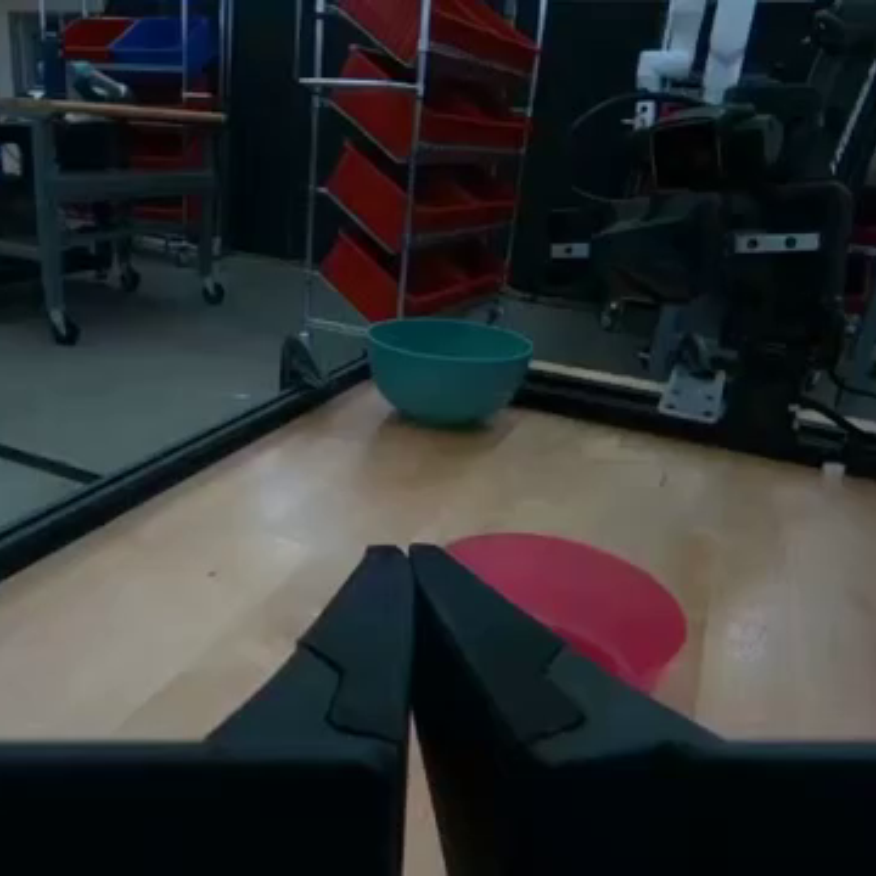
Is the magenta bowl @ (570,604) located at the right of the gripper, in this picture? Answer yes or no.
yes

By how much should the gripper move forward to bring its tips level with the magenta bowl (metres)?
0.258

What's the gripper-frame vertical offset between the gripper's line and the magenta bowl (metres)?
down 0.160

